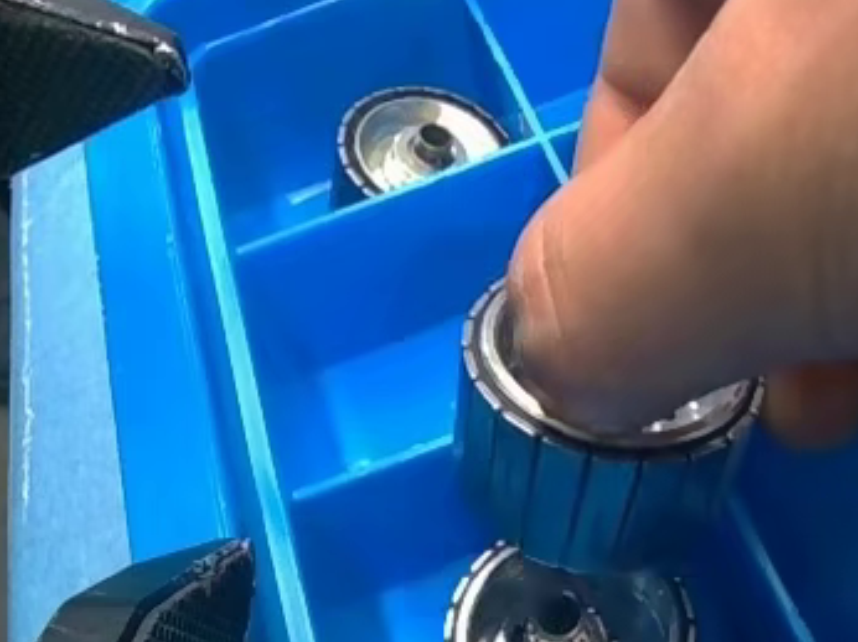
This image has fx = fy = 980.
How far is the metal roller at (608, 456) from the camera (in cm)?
11.3
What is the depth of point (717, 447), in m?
0.10
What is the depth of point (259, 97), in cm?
19.0
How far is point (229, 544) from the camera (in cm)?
9.8
